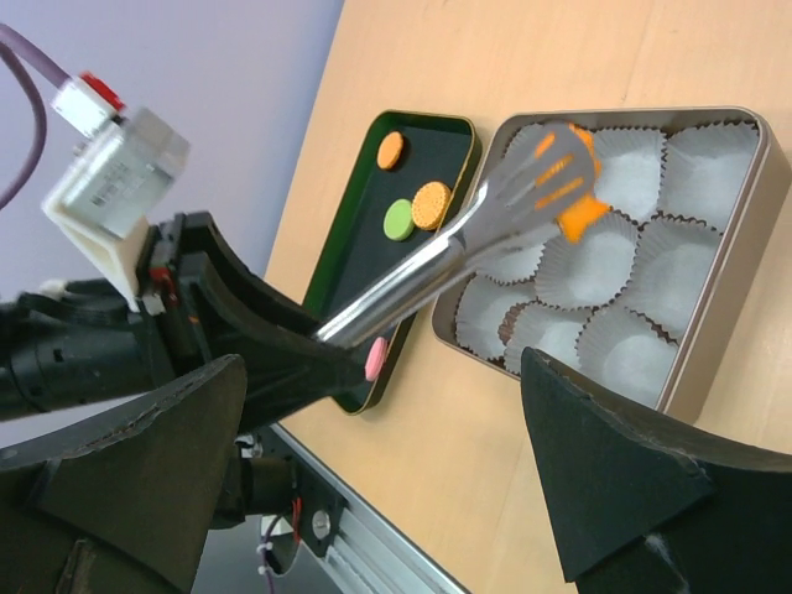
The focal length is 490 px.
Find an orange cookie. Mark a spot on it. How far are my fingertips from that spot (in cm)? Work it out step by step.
Where the fingertips would meet: pixel (381, 363), depth ≈ 14.9 cm
Orange cookie: pixel (430, 203), depth ≈ 47.6 cm
Forward = object depth - fingertip depth = 47.6 - 14.9 = 32.7 cm
Right of the fingertips ≈ 3.6 cm
Down from the fingertips ≈ -11.4 cm
Straight-line distance = sqrt(forward^2 + right^2 + down^2) = sqrt(32.7^2 + 3.6^2 + (-11.4)^2) = 34.8 cm
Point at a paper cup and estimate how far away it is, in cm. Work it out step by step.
Pixel: (708, 161)
Opposite edges: (688, 216), (718, 125)
Span in pixels = sqrt((718 - 688)^2 + (216 - 125)^2) = 96 px
Actual span ≈ 5.4 cm
Distance = focal length * actual span / span in pixels = 490 * 5.4 / 96 = 27.6 cm
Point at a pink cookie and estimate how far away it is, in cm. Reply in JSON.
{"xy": [375, 359], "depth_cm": 47.9}
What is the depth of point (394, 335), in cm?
46.7
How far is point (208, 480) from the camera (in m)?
0.12
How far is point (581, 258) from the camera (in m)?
0.35
